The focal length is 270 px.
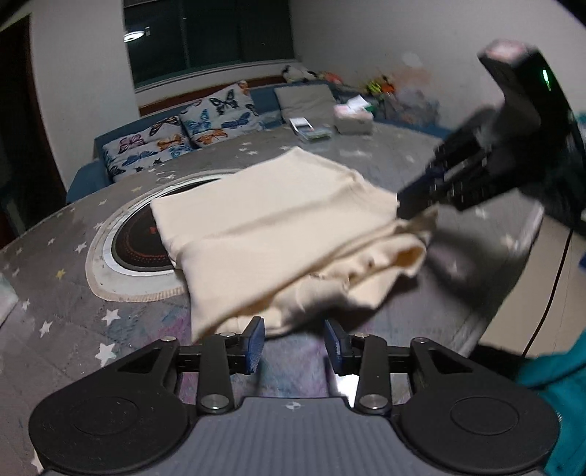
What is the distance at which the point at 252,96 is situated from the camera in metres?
2.00

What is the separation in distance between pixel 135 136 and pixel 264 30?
2.14m

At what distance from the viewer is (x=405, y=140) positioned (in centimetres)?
55.2

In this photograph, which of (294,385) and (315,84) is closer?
(294,385)

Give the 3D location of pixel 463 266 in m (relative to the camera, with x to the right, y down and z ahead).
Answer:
(0.163, 0.008, 0.229)

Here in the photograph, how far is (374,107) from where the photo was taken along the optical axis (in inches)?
82.76

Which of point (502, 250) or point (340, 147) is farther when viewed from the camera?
point (340, 147)

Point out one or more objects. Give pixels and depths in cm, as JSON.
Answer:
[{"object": "cream garment", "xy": [278, 219], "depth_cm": 28.1}]

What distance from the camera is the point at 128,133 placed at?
155.0 centimetres

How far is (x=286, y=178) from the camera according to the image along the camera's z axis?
402 mm

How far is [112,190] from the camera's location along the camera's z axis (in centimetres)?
49.9

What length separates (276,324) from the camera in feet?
0.63

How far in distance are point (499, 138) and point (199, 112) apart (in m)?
2.07

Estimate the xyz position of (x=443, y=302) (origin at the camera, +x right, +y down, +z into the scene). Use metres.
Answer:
(0.122, 0.037, 0.200)

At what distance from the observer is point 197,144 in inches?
70.68

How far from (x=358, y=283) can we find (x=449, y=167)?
0.15 meters

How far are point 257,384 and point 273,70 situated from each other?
10.554ft

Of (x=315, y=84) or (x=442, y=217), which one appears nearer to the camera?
(x=442, y=217)
